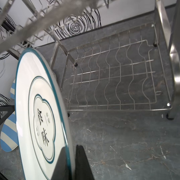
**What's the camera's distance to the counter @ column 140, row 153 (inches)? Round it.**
Maybe 12 in.

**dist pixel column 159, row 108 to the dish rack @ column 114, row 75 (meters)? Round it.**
Around 0.17 m.

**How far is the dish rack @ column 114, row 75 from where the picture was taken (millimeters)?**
Its depth is about 429 mm.

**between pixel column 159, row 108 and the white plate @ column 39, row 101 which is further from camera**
The more distant is pixel column 159, row 108.

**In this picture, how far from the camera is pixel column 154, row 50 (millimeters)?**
Approximately 410 mm.

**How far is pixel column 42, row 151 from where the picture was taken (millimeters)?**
It's about 161 mm away.

